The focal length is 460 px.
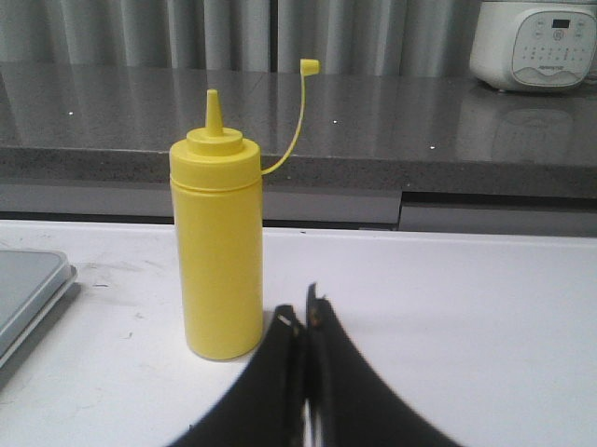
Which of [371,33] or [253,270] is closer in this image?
[253,270]

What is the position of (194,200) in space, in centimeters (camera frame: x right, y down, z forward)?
(-6.6, -0.8, 29.8)

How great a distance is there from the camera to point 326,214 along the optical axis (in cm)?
56.3

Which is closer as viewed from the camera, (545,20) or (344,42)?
(545,20)

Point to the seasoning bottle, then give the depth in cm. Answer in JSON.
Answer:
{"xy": [219, 251], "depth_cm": 31.4}

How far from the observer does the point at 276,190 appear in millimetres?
543

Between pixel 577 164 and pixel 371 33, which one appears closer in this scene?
pixel 577 164

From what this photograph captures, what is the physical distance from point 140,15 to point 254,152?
0.91m

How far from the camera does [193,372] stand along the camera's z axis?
346mm

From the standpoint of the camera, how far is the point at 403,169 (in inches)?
20.27

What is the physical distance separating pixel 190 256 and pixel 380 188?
275 mm

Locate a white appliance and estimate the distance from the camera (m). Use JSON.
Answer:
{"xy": [535, 42], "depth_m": 0.787}

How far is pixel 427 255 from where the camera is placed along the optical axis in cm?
51.1

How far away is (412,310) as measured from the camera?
0.42 meters

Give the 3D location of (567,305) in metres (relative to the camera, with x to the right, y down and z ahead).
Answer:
(0.254, 0.087, 0.433)

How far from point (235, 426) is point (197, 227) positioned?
248 mm

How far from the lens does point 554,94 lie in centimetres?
89.4

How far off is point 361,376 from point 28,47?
4.158ft

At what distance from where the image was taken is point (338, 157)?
1.691ft
